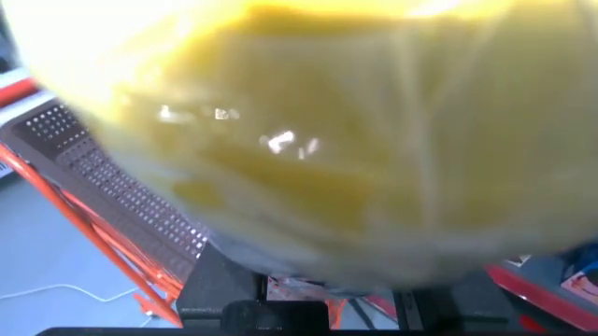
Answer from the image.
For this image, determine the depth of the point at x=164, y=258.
I'd say 34.9 cm.
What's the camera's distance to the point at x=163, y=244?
Approximately 36.5 cm.
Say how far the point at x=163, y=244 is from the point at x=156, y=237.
Just about 1.7 cm.
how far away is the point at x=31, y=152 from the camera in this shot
Approximately 45.1 cm.
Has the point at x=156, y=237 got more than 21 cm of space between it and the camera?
Yes
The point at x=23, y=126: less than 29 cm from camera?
No
